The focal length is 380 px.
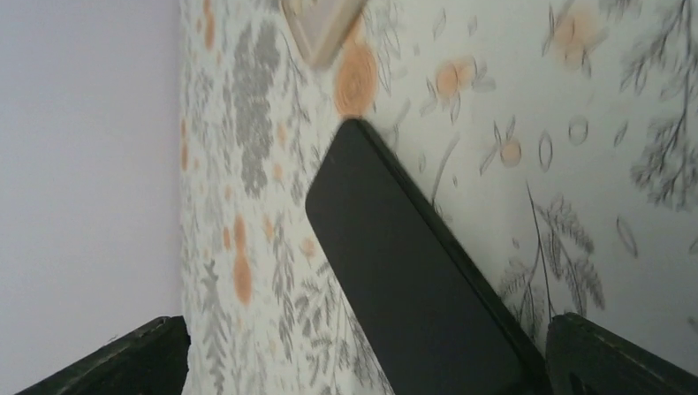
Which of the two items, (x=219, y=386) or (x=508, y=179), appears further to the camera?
(x=219, y=386)

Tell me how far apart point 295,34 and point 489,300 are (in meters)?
0.207

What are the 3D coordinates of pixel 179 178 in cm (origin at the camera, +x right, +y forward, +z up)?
(-24.8, 56.6, 2.7)

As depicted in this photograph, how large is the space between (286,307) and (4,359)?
0.425 metres

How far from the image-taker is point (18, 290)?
468 millimetres

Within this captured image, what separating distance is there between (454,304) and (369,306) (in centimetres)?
5.1

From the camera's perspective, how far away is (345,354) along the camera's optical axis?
0.213 metres

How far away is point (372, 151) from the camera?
177 mm

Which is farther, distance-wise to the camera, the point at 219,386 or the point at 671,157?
the point at 219,386

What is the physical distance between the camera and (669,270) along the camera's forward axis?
94 millimetres

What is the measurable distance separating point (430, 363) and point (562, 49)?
0.121 meters

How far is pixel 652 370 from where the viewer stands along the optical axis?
0.061 metres

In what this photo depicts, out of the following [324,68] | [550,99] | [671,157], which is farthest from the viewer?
[324,68]

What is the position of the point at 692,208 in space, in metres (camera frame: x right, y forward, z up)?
(0.083, 0.090, -0.003)

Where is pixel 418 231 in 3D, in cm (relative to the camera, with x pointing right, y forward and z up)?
(2.8, 15.4, -1.4)

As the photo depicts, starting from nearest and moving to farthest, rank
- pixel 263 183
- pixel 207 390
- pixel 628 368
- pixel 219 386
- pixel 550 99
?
pixel 628 368, pixel 550 99, pixel 263 183, pixel 219 386, pixel 207 390

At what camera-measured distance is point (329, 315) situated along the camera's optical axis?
0.227 m

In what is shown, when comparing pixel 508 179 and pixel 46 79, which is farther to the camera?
pixel 46 79

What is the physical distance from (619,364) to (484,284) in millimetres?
69

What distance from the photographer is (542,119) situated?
121 mm

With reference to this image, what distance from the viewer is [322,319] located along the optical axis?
0.233m

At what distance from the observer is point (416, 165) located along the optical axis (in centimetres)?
16.7

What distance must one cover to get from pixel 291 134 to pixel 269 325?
0.486 feet
